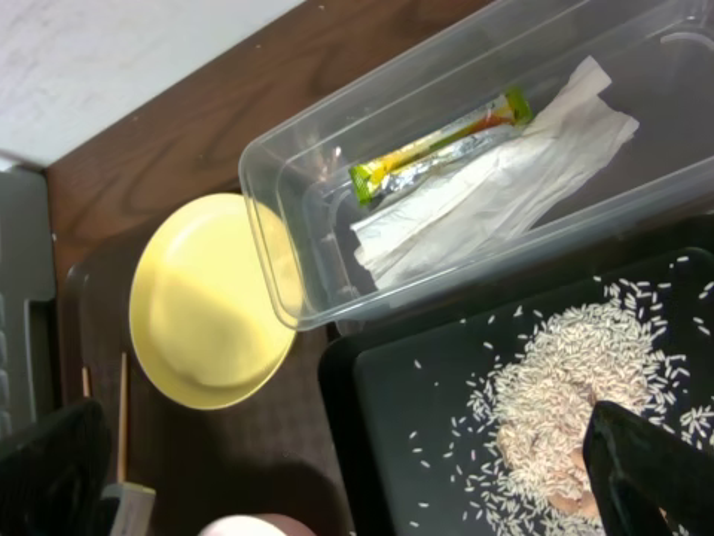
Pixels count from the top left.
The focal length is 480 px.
pixel (521, 207) depth value (m) ... 0.33
more distant: pixel (311, 204) or pixel (545, 420) ... pixel (311, 204)
pixel (252, 277) to pixel (545, 420) straight line (m) ... 0.25
camera-nearest of pixel (174, 177) and pixel (684, 188) ... pixel (684, 188)
point-to-point distance pixel (311, 204)–pixel (174, 177) (m) ... 0.17
Distance (pixel (55, 258), pixel (521, 207)) (m) ... 0.50
depth to pixel (55, 258) (m) ... 0.54
pixel (252, 277) depth estimate (m) ... 0.42
